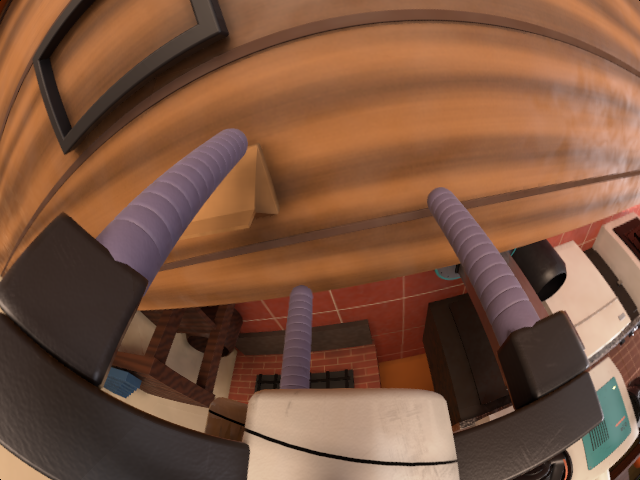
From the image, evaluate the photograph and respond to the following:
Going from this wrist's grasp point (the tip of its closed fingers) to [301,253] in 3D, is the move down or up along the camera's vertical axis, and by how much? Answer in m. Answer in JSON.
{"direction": "down", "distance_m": 0.025}

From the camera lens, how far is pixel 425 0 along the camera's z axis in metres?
0.08

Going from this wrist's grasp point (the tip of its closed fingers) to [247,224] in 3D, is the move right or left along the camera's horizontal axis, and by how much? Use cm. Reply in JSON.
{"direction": "left", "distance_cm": 3.9}

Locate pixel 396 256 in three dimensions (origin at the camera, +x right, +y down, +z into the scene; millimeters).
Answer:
(66, 14, 202)

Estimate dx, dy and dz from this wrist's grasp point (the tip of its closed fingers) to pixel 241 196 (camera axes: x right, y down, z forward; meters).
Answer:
(-0.047, -0.010, -0.014)

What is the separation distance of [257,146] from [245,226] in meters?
0.06

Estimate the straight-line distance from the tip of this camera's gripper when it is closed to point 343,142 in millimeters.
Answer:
49

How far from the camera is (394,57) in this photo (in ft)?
0.35

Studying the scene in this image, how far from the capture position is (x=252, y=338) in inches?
73.19

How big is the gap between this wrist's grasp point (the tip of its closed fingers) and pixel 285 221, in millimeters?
50

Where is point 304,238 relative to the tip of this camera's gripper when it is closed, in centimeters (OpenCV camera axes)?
(-1.6, 1.3, 4.7)

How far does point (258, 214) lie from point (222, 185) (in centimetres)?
2.8

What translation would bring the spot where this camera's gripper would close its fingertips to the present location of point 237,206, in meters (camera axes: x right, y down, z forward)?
(-0.049, -0.004, -0.016)

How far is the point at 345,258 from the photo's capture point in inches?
8.00

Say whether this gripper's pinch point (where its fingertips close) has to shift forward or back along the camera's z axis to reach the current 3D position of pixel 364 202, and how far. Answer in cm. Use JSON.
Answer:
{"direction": "forward", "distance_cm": 2.9}

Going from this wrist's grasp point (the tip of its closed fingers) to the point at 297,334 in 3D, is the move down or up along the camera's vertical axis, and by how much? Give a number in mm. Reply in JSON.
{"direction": "down", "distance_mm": 72}

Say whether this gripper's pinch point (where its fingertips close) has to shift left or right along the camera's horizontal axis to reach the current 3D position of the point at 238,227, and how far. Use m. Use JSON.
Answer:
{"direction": "left", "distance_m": 0.044}

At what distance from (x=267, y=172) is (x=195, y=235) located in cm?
6.2

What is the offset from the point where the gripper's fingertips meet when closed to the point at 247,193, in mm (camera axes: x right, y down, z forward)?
(-44, -12, -14)

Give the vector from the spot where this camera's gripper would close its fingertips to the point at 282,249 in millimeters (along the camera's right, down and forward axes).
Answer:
(-35, 22, 57)
